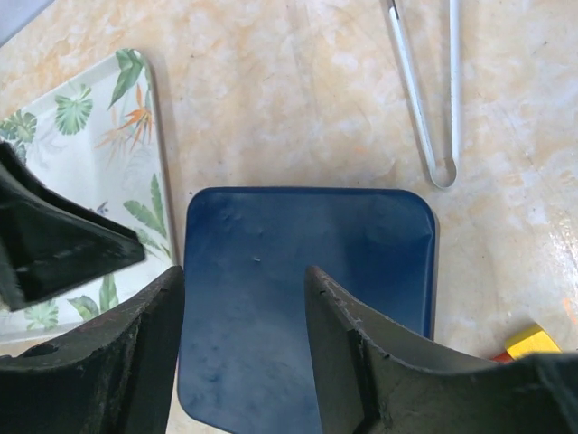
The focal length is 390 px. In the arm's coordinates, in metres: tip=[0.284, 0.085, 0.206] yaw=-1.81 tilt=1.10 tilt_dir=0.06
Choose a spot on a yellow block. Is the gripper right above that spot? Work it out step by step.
Yellow block: at (532, 341)
Going straight down, the gripper lands at: (368, 276)
Offset right in the image ≈ 0.106 m
Offset up in the image ≈ -0.040 m
Image right, in the arm's axes = (cos(yaw), sin(yaw)) = (cos(-1.81), sin(-1.81)) = (-0.237, -0.972)
Image up, in the arm's axes = (-sin(yaw), cos(yaw)) = (0.972, -0.237)
Move = offset right × image right + offset up × image up = 0.106 × (-0.237, -0.972) + (-0.040) × (0.972, -0.237) = (-0.064, -0.094) m
Target = tip + move = (0.284, 0.085) + (-0.064, -0.094) = (0.220, -0.009) m
Distance to move = √((-0.064)² + (-0.094)²) = 0.114 m
Lined up (within 0.02 m)? 0.114 ≥ 0.02, so no
